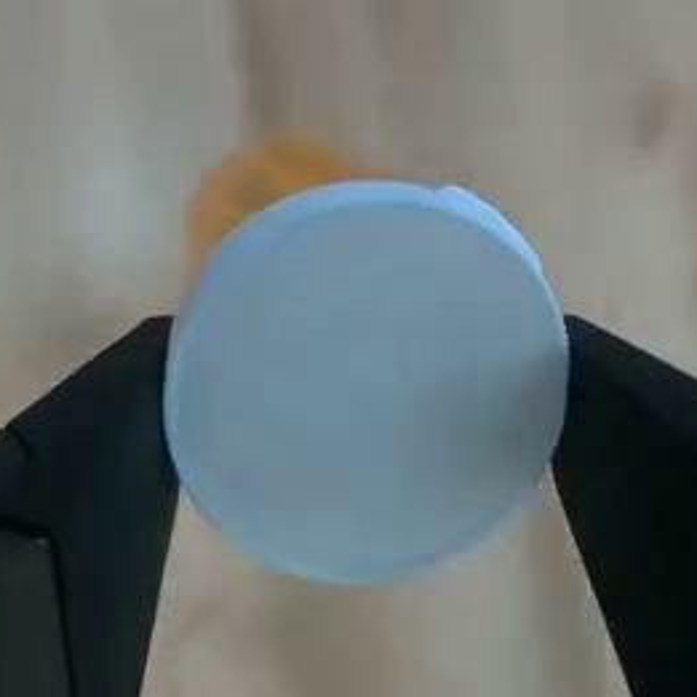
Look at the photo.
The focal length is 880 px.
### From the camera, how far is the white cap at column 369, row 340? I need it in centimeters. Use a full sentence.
Measured from the camera, the white cap at column 369, row 340 is 9.1cm away.

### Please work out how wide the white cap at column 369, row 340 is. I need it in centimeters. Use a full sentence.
The width of the white cap at column 369, row 340 is 4.3cm.

